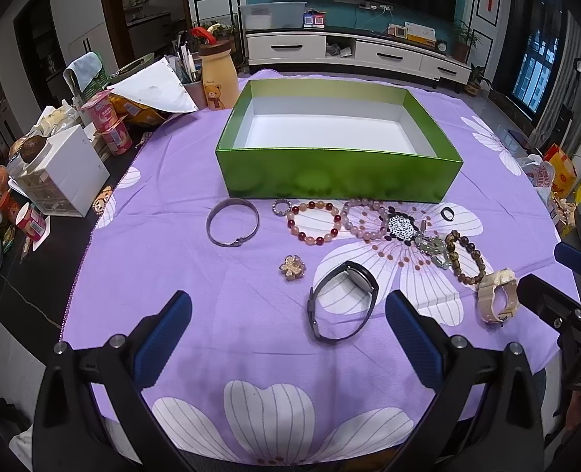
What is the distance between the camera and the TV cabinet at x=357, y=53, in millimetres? 1397 mm.
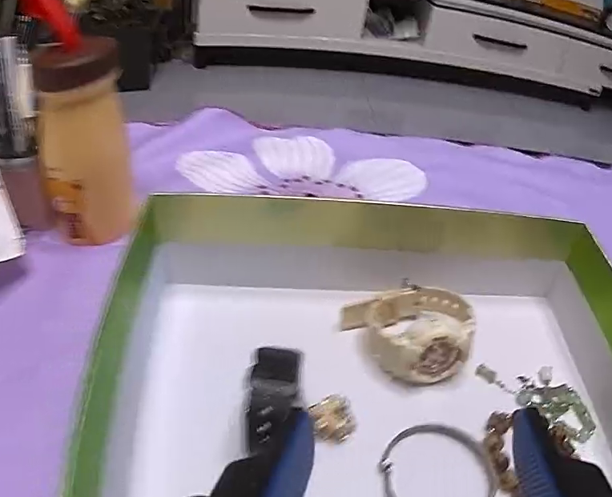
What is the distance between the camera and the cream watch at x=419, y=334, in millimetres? 253 mm.
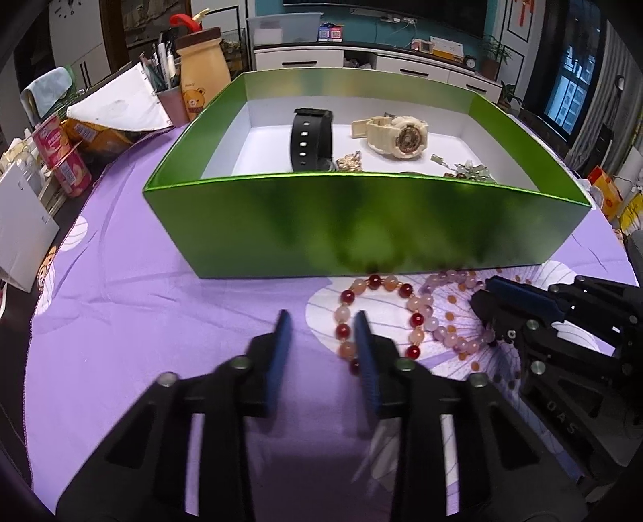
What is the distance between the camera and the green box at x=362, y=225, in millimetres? 109 mm.
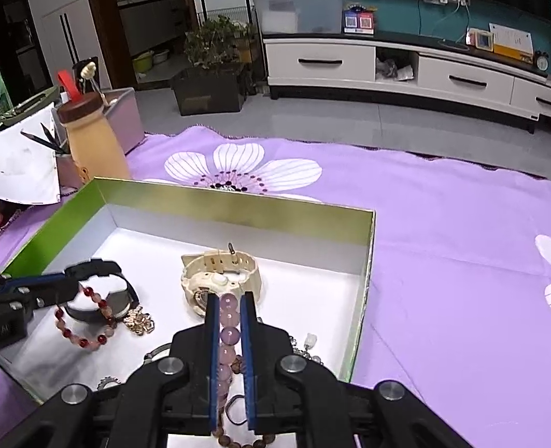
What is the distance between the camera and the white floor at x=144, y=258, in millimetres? 302 mm.
